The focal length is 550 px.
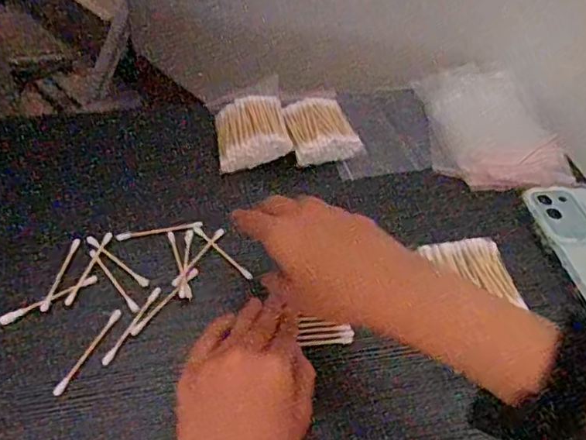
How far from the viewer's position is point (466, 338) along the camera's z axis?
273 millimetres

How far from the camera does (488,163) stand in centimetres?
50.7

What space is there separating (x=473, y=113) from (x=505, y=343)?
327 mm

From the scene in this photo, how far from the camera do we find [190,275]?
1.368 ft

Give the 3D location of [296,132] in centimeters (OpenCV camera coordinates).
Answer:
(0.3, -8.0, 50.7)

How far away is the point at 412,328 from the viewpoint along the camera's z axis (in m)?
0.287

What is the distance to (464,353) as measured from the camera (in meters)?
0.269

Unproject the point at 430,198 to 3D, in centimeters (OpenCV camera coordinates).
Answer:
(12.3, -1.9, 49.8)

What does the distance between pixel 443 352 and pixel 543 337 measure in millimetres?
46

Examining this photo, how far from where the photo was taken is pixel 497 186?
1.621 ft

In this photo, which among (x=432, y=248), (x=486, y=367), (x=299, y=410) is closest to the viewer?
(x=486, y=367)

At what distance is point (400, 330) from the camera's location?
28.9 centimetres

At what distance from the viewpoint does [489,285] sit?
411 millimetres

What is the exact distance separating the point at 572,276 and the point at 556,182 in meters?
0.099

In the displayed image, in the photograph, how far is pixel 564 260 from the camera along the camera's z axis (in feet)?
1.469

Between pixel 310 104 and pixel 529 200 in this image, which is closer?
pixel 529 200

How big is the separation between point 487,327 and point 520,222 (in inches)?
9.14

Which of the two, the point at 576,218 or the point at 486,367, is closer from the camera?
the point at 486,367

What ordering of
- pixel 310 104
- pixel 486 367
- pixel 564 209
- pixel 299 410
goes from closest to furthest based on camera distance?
pixel 486 367
pixel 299 410
pixel 564 209
pixel 310 104

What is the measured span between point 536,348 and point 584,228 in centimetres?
25.7

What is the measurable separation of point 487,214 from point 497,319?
0.233m

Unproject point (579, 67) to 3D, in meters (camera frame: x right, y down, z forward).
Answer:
(0.284, -0.151, 0.550)

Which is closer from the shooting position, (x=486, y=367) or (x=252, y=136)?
(x=486, y=367)
